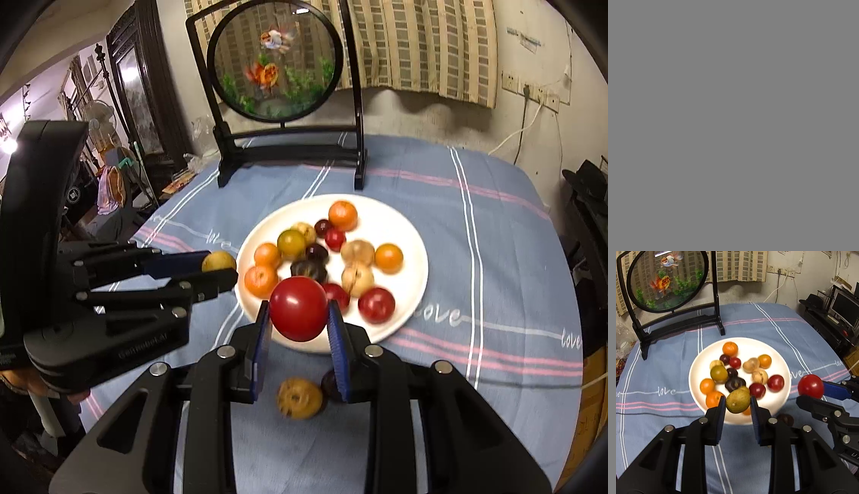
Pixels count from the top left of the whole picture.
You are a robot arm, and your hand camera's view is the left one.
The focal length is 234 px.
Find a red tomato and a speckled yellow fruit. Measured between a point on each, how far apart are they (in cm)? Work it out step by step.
Red tomato: pixel (298, 308), depth ~ 10.3 cm
Speckled yellow fruit: pixel (299, 397), depth ~ 18.8 cm
Gap in the image plane ~ 11.4 cm
Depth gap = 18.8 - 10.3 = 8.5 cm
Distance = sqrt(gap in the image plane**2 + depth gap**2) = sqrt(11.4**2 + 8.5**2) = 14.2 cm
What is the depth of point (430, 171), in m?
0.419
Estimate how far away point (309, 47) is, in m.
0.314
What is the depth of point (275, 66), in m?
0.362
